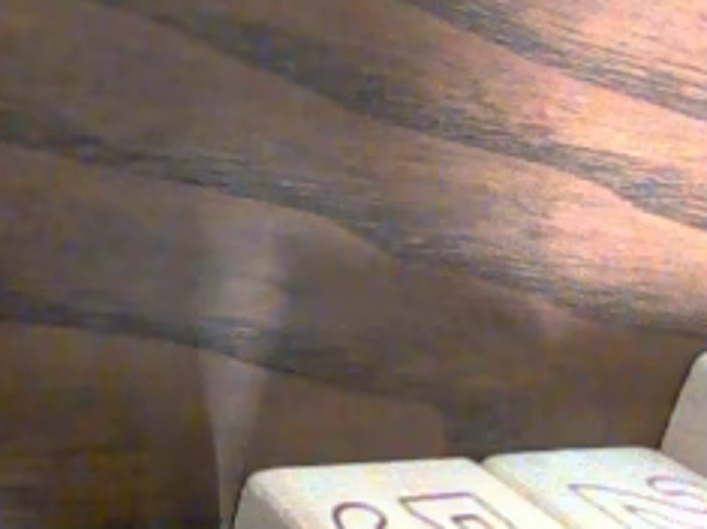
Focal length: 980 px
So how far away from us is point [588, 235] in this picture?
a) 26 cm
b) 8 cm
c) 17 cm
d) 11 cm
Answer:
d)
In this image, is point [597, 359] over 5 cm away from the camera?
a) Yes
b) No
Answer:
a)
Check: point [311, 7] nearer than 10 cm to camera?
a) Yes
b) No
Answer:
a)
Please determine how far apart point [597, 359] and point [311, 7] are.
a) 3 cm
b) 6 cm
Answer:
b)
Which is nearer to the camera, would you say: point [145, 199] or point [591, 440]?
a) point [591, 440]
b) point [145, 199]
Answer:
b)
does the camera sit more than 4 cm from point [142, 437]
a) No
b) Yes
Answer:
b)
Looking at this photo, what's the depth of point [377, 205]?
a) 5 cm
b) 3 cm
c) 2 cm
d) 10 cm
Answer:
d)
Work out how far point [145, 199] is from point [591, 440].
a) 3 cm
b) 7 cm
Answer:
b)
